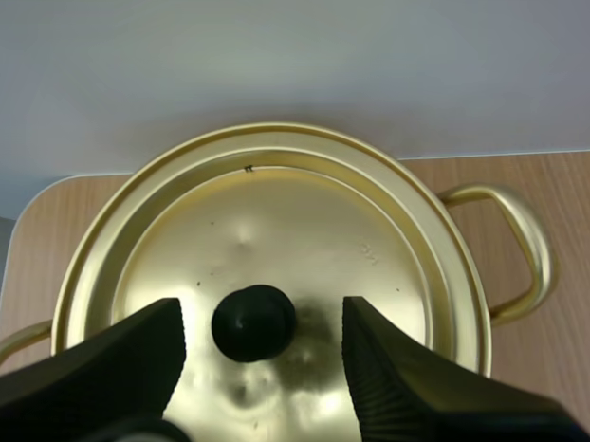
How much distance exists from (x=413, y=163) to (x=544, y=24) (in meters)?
0.117

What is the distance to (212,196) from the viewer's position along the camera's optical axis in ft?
0.558

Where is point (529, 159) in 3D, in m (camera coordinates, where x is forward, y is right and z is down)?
(0.225, 0.146, -0.038)

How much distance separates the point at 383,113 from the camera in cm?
17.9

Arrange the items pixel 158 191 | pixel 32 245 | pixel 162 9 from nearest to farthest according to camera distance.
1. pixel 162 9
2. pixel 158 191
3. pixel 32 245

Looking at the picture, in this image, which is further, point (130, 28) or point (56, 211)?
point (56, 211)

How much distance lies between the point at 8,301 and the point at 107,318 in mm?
138

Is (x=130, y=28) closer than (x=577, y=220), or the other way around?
(x=130, y=28)

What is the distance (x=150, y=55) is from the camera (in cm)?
13.5

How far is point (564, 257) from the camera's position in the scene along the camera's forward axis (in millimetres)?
210

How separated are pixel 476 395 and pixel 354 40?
0.114 m

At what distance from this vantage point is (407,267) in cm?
15.3

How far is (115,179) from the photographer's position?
25.6cm

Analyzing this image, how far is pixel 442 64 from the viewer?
0.460ft

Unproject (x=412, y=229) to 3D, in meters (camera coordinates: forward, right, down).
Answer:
(0.154, 0.049, 0.003)

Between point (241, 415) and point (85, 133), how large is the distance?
0.161 meters

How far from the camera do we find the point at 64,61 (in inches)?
5.42

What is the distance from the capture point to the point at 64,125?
18.7cm

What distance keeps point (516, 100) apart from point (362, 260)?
10.3 centimetres

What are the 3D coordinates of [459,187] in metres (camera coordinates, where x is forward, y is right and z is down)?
(0.218, 0.098, -0.020)

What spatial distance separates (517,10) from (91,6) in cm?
13.2

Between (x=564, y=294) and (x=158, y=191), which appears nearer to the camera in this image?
(x=158, y=191)

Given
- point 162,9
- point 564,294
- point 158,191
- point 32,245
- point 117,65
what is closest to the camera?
point 162,9
